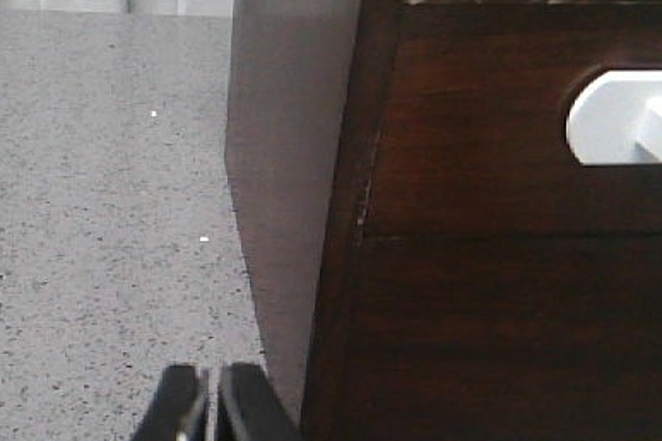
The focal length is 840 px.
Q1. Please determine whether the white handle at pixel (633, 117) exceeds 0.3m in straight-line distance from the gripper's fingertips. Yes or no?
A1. No

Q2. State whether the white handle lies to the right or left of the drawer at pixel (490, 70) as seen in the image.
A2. Right

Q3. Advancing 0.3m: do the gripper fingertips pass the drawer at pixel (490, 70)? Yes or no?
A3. Yes

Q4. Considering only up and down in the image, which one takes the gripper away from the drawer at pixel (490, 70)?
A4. Down

